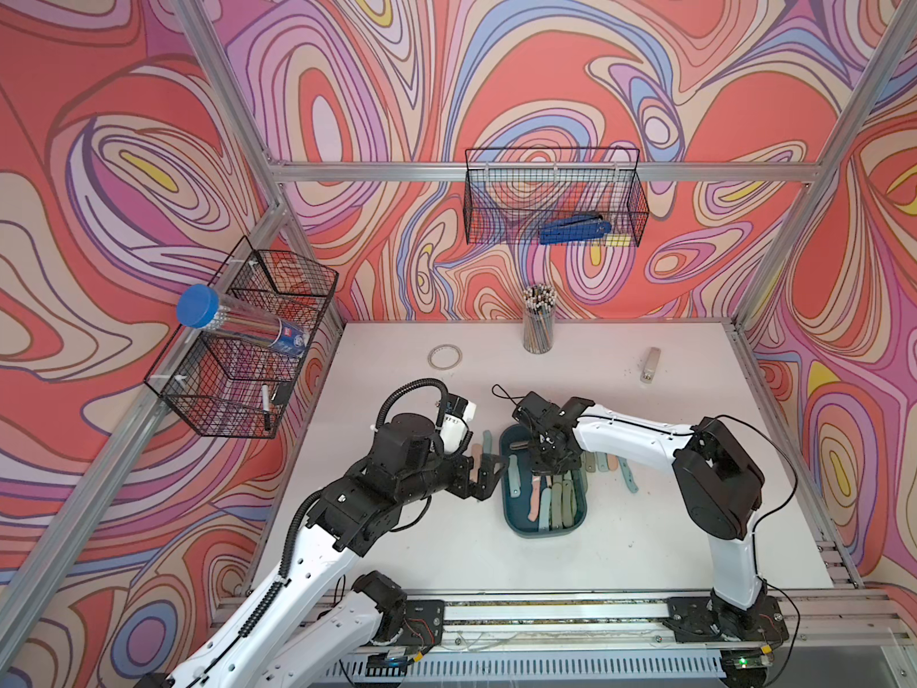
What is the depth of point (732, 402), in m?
1.055
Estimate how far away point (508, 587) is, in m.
0.796
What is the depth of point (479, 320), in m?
1.270
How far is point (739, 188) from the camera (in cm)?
97.3
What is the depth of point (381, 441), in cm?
51.8
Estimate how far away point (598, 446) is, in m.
0.635
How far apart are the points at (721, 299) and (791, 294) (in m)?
0.203
